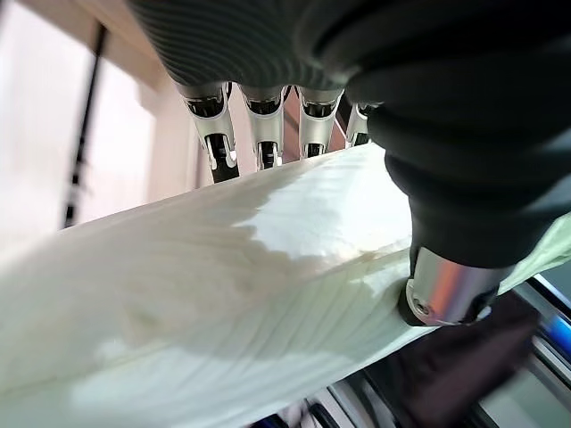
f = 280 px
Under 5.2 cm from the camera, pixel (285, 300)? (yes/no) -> No.
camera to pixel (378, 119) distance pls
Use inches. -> 2.2 in.
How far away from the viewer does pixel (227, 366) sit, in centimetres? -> 10.2 cm.
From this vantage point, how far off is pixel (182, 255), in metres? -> 0.108 m.
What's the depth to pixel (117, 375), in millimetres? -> 92 mm.
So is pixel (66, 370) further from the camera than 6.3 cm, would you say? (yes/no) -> Yes.
